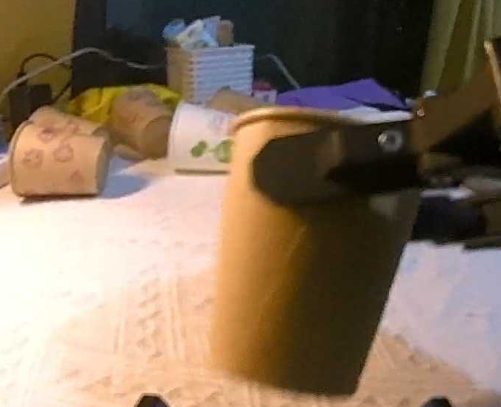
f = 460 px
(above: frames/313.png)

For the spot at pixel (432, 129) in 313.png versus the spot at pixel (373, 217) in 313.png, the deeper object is the spot at pixel (373, 217) in 313.png.
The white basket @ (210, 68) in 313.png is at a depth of sixty centimetres.
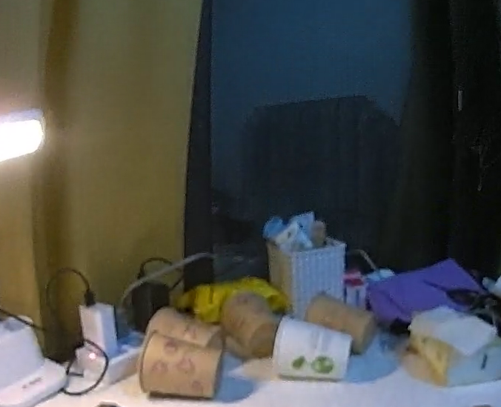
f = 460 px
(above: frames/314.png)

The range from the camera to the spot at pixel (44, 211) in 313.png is thirty-eight centimetres.
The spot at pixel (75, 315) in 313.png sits twenty-four centimetres from the camera.
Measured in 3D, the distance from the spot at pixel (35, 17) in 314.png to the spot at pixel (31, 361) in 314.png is forty-two centimetres.
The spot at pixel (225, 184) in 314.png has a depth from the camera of seventy-eight centimetres.
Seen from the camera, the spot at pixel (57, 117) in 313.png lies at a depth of forty-six centimetres.
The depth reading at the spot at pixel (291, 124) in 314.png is eighty-nine centimetres.
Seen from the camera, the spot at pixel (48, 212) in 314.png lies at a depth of fifty-five centimetres.
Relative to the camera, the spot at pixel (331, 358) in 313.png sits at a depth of twelve centimetres.
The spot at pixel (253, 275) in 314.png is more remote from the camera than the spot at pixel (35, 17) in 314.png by thirty centimetres.
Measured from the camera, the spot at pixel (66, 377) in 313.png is twenty centimetres away.
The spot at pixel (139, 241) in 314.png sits sixty-three centimetres from the camera.
